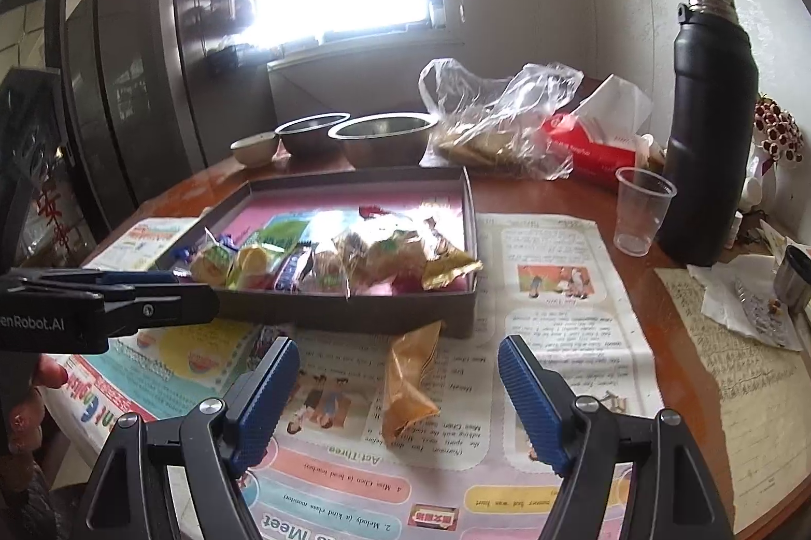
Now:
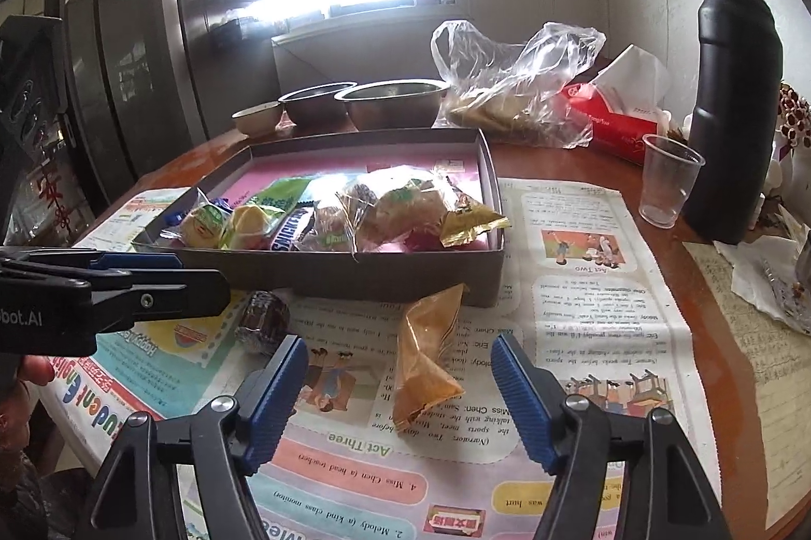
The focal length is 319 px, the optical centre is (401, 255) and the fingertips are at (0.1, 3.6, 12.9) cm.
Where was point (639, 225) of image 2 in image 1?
[612, 255]
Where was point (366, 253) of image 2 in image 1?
[358, 295]
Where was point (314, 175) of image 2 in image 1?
[310, 213]
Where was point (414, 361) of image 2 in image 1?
[398, 386]
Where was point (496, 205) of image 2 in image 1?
[474, 248]
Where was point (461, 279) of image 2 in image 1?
[440, 316]
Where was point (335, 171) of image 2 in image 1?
[329, 208]
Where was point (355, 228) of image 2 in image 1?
[348, 273]
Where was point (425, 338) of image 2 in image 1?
[408, 367]
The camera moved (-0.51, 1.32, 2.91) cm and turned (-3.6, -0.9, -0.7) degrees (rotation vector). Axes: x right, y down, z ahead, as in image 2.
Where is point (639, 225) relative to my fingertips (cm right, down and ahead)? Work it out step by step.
Same point in image 1: (612, 255)
Lens distortion: too large to triangulate
Depth by eye ≈ 22.9 cm
Right of the camera ≈ 21.6 cm
Down from the camera ≈ -2.7 cm
Offset = (right, down, depth) − fingertips = (21.6, -2.7, 22.9) − (0.1, 3.6, 12.9) = (21.5, -6.3, 10.0) cm
If I closed now, would that point be between the fingertips? no
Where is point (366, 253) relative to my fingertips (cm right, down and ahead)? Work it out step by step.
Same point in image 1: (358, 295)
Lens distortion: small
Without the rotation = (358, 295) rotated by (3.6, 0.9, 0.7) degrees = (363, 274)
Disparity in y = 274 − 253 = 21 px
Pixels from centre = 274 − 255 = 19 px
Depth = (focal length × move down − pixels from centre × move ahead) / disparity = (319 × 1.32 − 19 × 2.91) / 21 = (421.08 − 55.29) / 21 = 365.79 / 21 = 17.4 cm
Right of the camera = (x − centre x) × depth / focal length = (366 − 401) × 17.4 / 319 = -1.9 cm
Down from the camera = (y − centre y) × depth / focal length = (253 − 255) × 17.4 / 319 = -0.1 cm
Offset = (right, down, depth) − fingertips = (-1.9, -0.1, 17.4) − (0.1, 3.6, 12.9) = (-2.0, -3.7, 4.5) cm
If I closed now, would that point be between the fingertips? no
